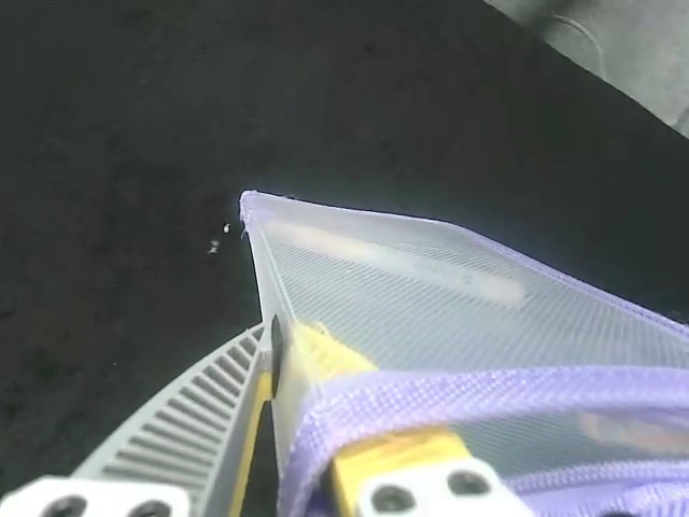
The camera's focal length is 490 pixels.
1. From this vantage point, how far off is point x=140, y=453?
About 3.4 in.
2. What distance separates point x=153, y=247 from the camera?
About 12.0 in.
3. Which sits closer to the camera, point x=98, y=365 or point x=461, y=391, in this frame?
Point x=461, y=391.
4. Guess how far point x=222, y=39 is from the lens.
About 13.1 in.
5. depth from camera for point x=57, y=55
About 12.5 in.
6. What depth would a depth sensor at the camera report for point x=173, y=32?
About 13.0 in.
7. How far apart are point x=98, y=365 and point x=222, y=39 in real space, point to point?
About 8.8 in.
